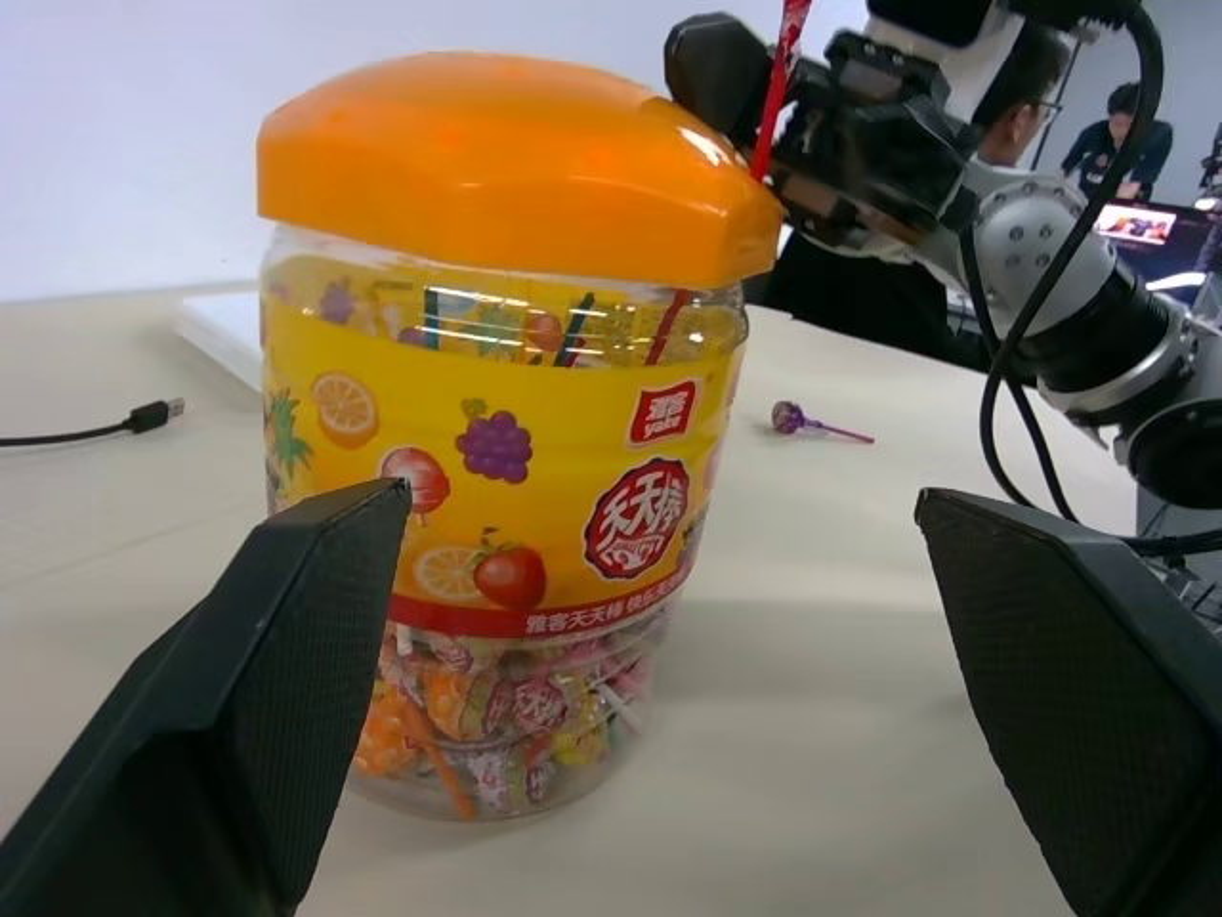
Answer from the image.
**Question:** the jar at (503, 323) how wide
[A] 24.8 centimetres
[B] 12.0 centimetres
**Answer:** B

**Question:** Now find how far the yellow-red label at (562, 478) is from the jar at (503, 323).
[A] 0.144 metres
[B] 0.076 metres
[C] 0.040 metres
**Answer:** C

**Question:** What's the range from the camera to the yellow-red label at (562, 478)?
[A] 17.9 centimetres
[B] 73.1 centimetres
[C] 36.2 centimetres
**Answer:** A

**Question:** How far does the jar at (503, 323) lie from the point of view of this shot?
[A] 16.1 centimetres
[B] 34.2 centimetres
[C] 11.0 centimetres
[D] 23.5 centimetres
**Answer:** A

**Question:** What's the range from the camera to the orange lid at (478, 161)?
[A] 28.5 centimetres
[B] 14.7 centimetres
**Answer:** B

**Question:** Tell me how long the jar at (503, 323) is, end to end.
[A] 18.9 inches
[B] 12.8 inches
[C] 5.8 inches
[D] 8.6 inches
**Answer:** D

